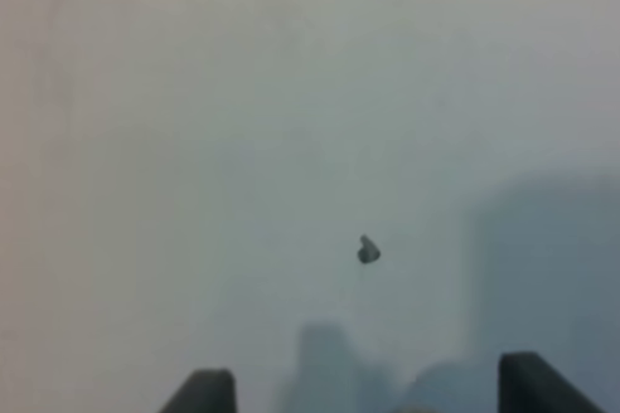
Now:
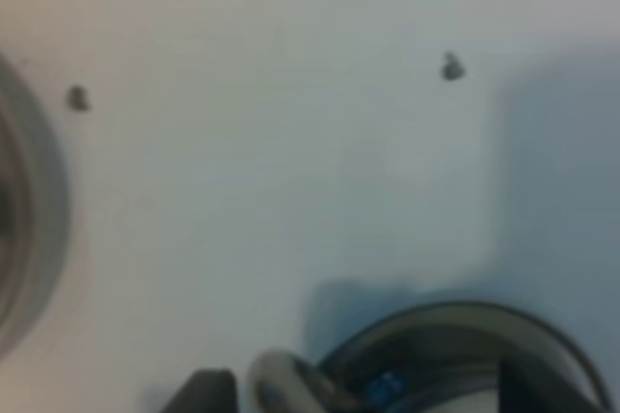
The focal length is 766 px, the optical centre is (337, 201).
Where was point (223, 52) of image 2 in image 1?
[133, 255]
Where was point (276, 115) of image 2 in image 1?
[190, 312]
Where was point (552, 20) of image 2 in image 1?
[462, 199]
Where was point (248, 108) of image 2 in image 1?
[161, 309]
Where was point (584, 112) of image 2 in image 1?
[503, 286]
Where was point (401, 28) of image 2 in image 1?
[313, 217]
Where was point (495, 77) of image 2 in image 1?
[412, 257]
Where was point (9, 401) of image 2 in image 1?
out of view
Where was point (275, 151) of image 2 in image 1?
[190, 350]
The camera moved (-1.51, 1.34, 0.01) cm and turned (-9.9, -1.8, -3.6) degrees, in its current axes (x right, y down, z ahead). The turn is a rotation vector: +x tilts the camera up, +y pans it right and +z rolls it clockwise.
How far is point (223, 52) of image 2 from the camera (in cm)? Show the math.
Same point in image 1: (133, 255)
Lens distortion: small
With the camera's turn undone = (133, 255) rotated by (9.9, 1.8, 3.6) degrees = (159, 110)
Parallax in x = 159 - 223 = -64 px
Pixels from centre = 159 - 337 = -178 px
Depth = (focal length × move right - pixels from centre × move ahead) / parallax = (766 × (-1.51) - (-178) × 0.01) / (-64) = (-1156.66 - (-1.78)) / (-64) = -1154.88 / (-64) = 18.0 cm
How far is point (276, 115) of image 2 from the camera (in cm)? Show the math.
Same point in image 1: (190, 312)
Lens distortion: small
With the camera's turn undone = (190, 312) rotated by (9.9, 1.8, 3.6) degrees = (214, 170)
Parallax in x = 214 - 276 = -62 px
Pixels from centre = 214 - 337 = -123 px
Depth = (focal length × move right - pixels from centre × move ahead) / parallax = (766 × (-1.51) - (-123) × 0.01) / (-62) = (-1156.66 - (-1.23)) / (-62) = -1155.43 / (-62) = 18.6 cm
